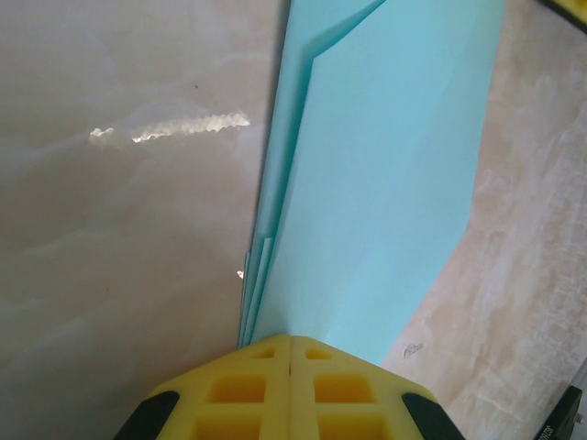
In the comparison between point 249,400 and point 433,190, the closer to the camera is point 249,400.
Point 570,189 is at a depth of 22 centimeters.
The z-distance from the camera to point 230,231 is 8 centimeters.
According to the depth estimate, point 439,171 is 12 centimeters from the camera.
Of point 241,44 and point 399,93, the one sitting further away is point 399,93.
